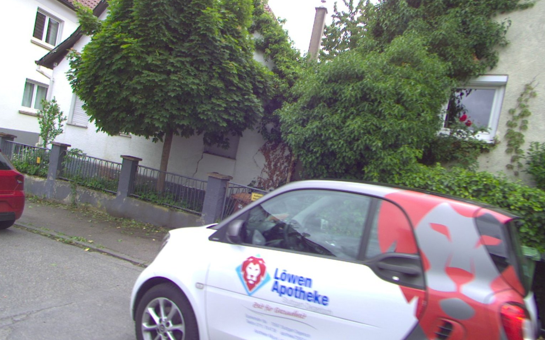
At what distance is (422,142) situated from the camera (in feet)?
18.2

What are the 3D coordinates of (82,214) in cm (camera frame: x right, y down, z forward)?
(-430, 98, 772)

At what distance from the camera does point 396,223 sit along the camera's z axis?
204 centimetres

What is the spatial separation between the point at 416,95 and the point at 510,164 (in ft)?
7.10

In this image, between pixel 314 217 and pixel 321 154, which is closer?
pixel 314 217

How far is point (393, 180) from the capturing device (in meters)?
5.05

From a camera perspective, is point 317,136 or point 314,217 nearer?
point 314,217

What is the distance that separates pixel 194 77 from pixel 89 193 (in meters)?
4.09

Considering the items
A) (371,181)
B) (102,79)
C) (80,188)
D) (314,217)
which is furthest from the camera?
(80,188)

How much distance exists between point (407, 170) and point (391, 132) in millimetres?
576

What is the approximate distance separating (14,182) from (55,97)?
639 centimetres

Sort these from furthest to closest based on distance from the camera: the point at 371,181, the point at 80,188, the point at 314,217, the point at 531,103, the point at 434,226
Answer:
the point at 80,188 > the point at 531,103 > the point at 371,181 > the point at 314,217 > the point at 434,226

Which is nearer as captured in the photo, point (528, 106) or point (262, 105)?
point (528, 106)

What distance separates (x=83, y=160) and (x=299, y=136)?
570cm

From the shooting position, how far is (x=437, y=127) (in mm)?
5761

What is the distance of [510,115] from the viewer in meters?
5.80

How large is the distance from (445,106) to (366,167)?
5.45 ft

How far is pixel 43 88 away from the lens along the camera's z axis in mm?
15248

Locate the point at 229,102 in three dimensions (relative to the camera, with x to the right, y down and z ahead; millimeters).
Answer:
(-839, -1258, 6748)

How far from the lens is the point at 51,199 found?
8.44 metres

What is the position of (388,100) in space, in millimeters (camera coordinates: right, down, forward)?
(1649, -952, 5064)

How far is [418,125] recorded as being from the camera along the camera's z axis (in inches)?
199

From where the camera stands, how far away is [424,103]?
5237 mm
